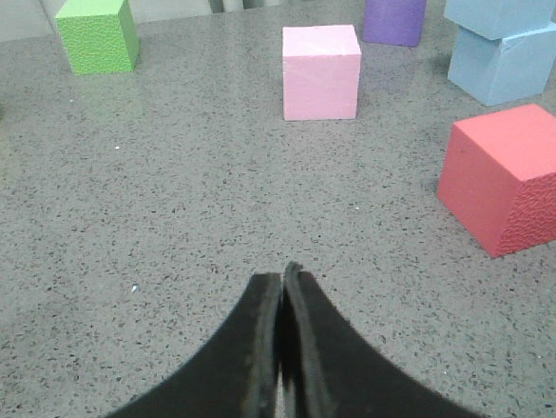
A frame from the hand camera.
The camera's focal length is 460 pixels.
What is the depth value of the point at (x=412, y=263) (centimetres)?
around 28 cm
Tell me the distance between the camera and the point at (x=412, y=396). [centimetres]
around 7 cm
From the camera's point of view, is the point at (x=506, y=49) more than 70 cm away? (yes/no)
no
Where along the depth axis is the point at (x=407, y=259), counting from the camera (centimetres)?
around 28 cm
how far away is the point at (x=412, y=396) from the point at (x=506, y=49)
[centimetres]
around 38 cm
